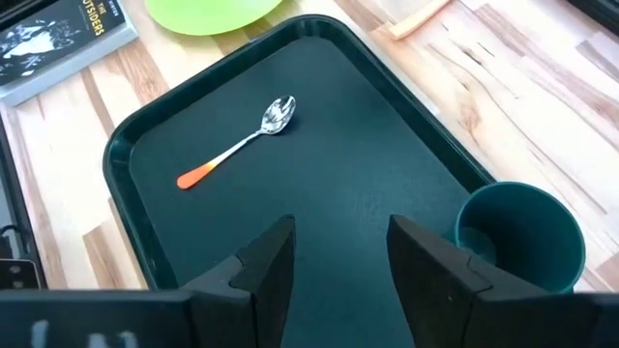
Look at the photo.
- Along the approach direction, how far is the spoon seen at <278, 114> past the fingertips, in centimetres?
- About 29.8 centimetres along the axis.
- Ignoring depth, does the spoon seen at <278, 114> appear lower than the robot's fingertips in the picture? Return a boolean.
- False.
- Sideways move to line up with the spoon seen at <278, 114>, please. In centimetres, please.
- Looks like 5.5 centimetres left.
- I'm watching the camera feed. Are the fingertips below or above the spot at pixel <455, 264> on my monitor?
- The fingertips appear above the spot at pixel <455, 264> in the photo.
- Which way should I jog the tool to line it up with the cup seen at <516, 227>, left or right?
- Easy: right.
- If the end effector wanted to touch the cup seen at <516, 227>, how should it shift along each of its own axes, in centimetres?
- Move 16.5 centimetres right, 8.1 centimetres down and 14.4 centimetres forward.
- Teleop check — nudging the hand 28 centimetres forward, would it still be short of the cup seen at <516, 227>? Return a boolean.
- False
